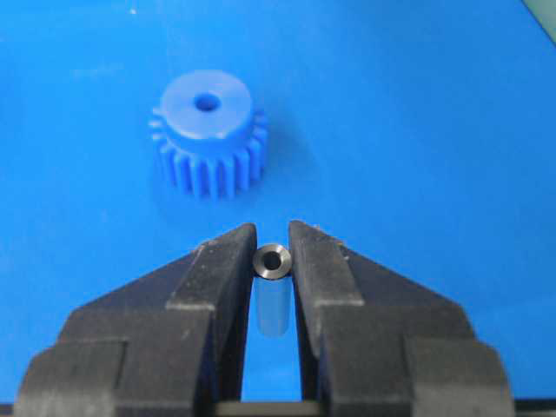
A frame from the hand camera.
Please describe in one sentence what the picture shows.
The picture shows a dark two-fingered gripper at a small blue peg with a pale top, with a round blue gear resting nearby on a blue surface.
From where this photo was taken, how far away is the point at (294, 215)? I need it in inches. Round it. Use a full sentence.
In this image, the depth of the point at (294, 215) is roughly 12 inches.
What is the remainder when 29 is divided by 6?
The remainder is five.
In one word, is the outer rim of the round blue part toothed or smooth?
Toothed
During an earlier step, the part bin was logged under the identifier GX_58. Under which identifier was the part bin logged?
The part bin was logged under the identifier GX_58.
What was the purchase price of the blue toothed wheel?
The purchase price cannot be determined from the photo.
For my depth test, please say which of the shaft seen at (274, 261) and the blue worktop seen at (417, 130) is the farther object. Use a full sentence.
In this photo, of the shaft seen at (274, 261) and the blue worktop seen at (417, 130), the more distant one is the blue worktop.
